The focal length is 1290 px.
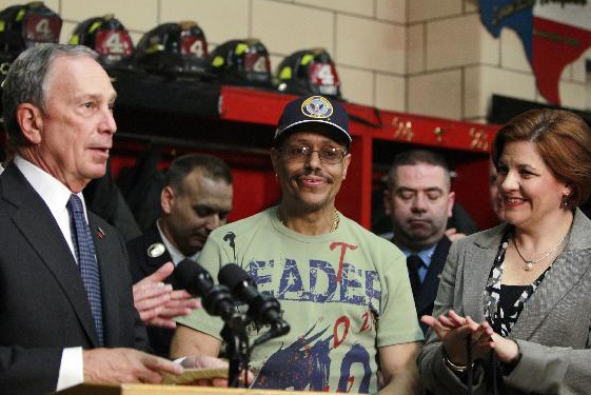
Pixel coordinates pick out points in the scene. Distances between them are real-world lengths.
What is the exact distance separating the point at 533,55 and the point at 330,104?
376 centimetres

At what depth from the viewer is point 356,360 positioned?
3.63 meters

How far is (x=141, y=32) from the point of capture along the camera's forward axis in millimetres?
6470

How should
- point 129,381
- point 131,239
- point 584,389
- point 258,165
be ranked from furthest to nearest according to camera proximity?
point 258,165
point 131,239
point 584,389
point 129,381

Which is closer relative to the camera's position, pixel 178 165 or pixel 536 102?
pixel 178 165

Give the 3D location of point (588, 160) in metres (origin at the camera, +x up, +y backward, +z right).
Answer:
(0.10, -3.55, 0.80)

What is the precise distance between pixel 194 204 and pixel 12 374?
2520mm

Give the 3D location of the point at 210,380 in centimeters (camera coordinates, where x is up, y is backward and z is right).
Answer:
(-38, -269, -18)

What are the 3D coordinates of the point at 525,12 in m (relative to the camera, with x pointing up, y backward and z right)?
(1.05, -7.30, 1.30)

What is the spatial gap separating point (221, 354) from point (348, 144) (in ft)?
2.40

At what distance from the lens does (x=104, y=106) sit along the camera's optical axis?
3.17m

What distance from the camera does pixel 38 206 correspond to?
3008 mm

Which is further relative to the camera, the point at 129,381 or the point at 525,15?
the point at 525,15

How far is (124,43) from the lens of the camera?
5583 millimetres

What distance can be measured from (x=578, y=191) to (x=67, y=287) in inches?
57.3

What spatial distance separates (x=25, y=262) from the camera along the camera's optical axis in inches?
114

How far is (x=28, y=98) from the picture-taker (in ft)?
10.2

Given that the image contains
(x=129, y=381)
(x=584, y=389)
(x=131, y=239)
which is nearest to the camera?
(x=129, y=381)

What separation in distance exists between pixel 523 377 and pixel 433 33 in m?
4.39

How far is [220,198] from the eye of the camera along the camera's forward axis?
531 cm

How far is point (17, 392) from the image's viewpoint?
109 inches

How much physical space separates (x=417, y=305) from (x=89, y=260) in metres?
1.91

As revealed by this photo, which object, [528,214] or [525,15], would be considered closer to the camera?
[528,214]
